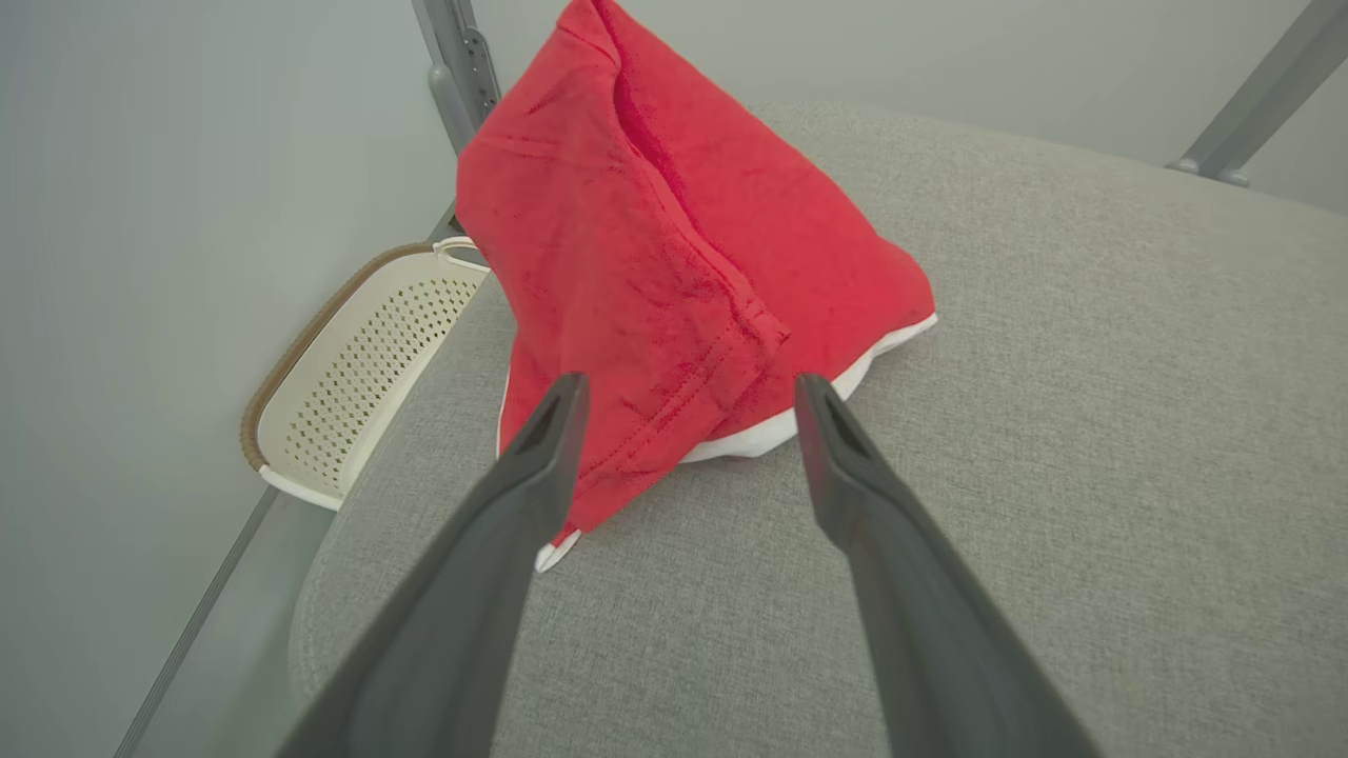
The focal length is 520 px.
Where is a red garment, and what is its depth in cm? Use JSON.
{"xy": [704, 280], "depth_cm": 16.2}
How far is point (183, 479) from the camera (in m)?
0.451
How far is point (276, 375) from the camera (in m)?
0.515
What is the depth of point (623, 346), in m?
0.178
